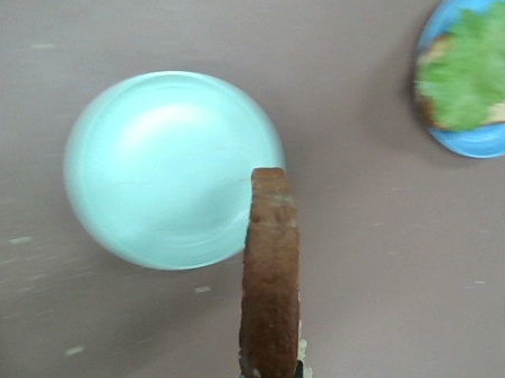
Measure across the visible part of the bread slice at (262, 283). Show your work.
Physical size ~ 1.8 cm
Opposite edges: (243, 283), (297, 283)
Apparent size = 297 - 243 = 54 px
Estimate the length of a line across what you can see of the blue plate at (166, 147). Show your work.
Physical size ~ 20.6 cm
Opposite edges: (123, 258), (213, 77)
Apparent size = sqrt((213 - 123)**2 + (258 - 77)**2) = 202 px
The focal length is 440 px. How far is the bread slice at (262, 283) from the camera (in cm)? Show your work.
Distance = focal length * physical size / apparent size = 440 * 1.8 / 54 = 14.7 cm
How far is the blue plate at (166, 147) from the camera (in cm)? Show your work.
Distance = focal length * physical size / apparent size = 440 * 20.6 / 202 = 44.9 cm
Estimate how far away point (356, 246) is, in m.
0.538
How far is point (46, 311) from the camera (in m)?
0.465
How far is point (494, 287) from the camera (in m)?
0.611
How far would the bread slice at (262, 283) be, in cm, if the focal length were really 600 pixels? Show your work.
Distance = focal length * physical size / apparent size = 600 * 1.8 / 54 = 20.0 cm
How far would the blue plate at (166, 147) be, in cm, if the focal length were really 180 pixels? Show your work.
Distance = focal length * physical size / apparent size = 180 * 20.6 / 202 = 18.4 cm
